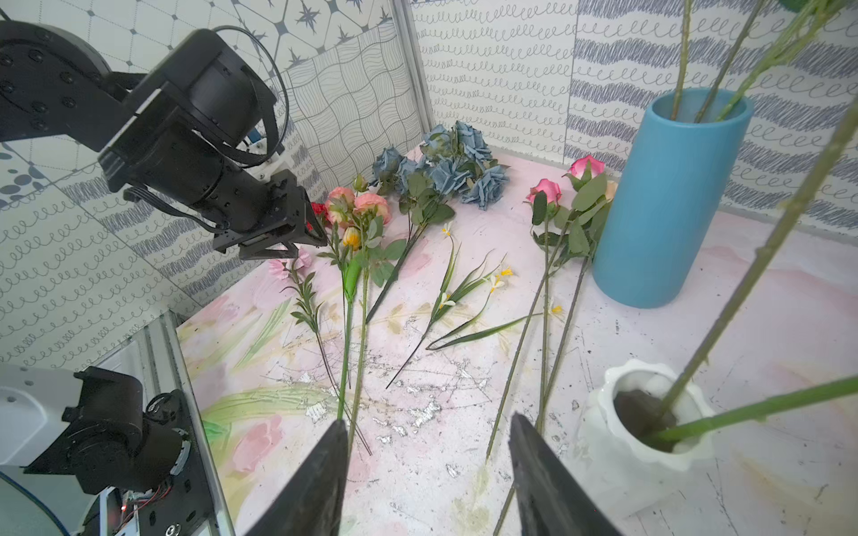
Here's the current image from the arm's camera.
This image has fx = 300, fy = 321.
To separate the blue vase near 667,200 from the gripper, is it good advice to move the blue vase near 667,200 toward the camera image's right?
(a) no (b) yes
(b)

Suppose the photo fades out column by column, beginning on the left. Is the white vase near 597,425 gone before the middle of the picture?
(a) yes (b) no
(b)

